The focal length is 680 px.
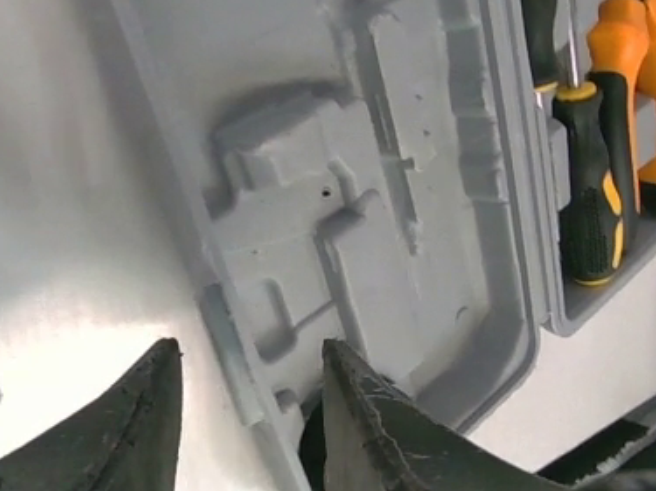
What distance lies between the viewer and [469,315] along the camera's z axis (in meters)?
0.263

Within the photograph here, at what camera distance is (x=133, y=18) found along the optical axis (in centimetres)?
16.1

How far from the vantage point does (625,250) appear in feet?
0.993

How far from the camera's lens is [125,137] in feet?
0.546

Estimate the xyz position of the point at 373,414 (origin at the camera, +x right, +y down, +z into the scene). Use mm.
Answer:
(7, 25, 100)

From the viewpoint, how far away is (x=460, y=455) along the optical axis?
0.086 m

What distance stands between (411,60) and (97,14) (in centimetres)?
9.4

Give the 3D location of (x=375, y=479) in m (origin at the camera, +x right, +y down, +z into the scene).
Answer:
(0.006, 0.028, 0.081)

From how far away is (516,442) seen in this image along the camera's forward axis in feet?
1.063

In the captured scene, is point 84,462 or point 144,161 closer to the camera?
point 84,462

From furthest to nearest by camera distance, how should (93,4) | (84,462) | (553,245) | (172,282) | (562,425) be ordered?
(562,425), (553,245), (172,282), (93,4), (84,462)

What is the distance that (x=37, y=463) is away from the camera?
0.258 ft

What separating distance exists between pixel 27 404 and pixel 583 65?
229 mm

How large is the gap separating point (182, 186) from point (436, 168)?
0.092 m

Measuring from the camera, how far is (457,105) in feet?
0.724

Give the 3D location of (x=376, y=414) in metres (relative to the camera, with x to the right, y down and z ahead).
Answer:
(0.007, 0.025, 0.100)

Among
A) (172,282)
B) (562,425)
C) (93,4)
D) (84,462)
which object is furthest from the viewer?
(562,425)

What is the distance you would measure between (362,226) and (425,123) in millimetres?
39

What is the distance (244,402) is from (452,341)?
0.316 feet

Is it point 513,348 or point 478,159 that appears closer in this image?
point 478,159

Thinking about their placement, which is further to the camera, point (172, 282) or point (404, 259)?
point (404, 259)

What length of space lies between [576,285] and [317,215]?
0.148 meters

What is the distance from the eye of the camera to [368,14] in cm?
20.4
